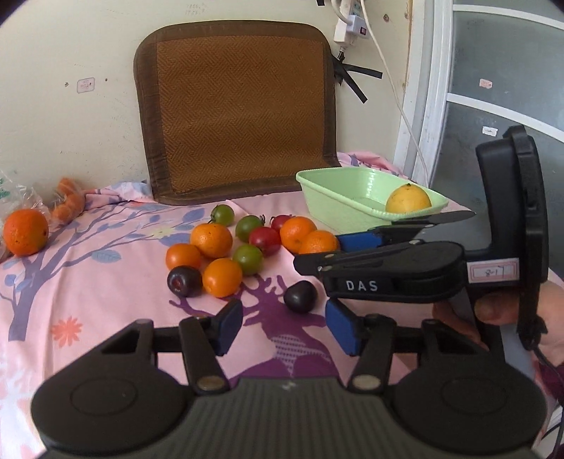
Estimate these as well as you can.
Q: The brown woven mat located at (239, 105) and the lone dark plum located at (300, 296): distance?
A. 12 centimeters
B. 21 centimeters
C. 7 centimeters
D. 38 centimeters
A: D
Q: Would a 6 centimeters slot accommodate the lone dark plum widthwise?
A. No
B. Yes
A: B
Q: Work out how far the pink flowered cloth located at (88, 282) is from the light green basket located at (338, 197).
A. 3 centimeters
B. 13 centimeters
C. 6 centimeters
D. 27 centimeters
A: D
Q: Which of these two is further from the camera: the pink flowered cloth, the light green basket?
A. the pink flowered cloth
B. the light green basket
A: B
